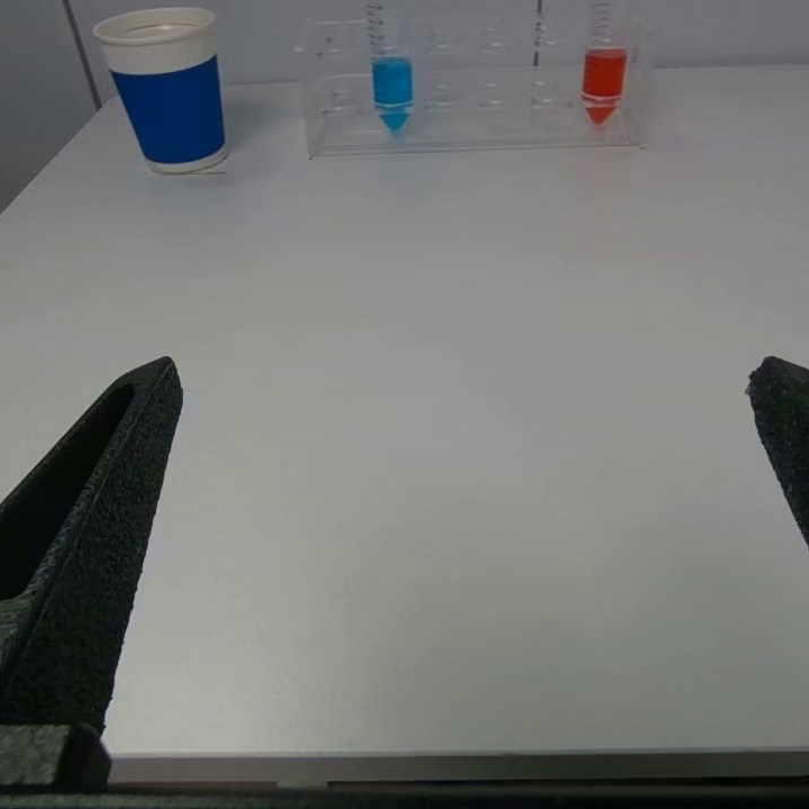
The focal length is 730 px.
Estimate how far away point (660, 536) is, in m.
0.262
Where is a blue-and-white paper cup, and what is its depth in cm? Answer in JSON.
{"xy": [157, 41], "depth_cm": 45.3}
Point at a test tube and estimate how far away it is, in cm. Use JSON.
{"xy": [607, 57], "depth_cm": 50.1}
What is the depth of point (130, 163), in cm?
54.1
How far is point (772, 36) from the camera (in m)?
0.638
